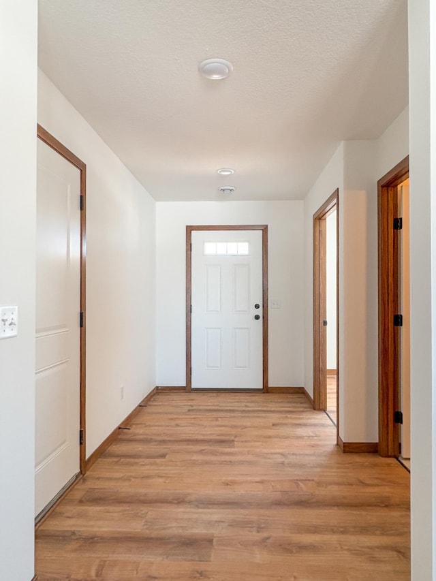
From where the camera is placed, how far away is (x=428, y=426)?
131 centimetres

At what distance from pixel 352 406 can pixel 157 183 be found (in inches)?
113

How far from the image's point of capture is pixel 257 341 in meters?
4.79

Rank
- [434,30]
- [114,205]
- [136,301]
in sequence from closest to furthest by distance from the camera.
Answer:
[434,30], [114,205], [136,301]

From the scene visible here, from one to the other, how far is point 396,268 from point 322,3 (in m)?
1.88

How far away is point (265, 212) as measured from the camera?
15.7 feet

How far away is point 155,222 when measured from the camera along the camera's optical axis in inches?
189

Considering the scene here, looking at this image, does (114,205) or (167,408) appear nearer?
(114,205)

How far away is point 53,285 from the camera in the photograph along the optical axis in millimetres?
2141

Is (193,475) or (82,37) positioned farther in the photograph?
(193,475)

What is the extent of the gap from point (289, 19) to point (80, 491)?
8.94 feet

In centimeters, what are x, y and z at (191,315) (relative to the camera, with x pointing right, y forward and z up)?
(-34, 481, -31)

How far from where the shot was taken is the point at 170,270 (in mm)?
4836

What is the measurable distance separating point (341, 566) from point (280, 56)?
7.81 ft

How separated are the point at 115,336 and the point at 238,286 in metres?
2.03

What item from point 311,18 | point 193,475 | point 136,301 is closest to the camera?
point 311,18

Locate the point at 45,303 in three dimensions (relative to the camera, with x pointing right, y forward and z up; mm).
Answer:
(-940, 2055, -70)

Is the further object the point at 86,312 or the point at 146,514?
the point at 86,312

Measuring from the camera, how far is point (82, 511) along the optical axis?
2076 millimetres

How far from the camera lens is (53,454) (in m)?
2.12

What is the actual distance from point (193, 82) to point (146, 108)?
1.40 feet

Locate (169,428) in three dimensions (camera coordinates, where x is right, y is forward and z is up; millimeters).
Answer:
(-442, 3424, -1255)

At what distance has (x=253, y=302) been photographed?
4797mm
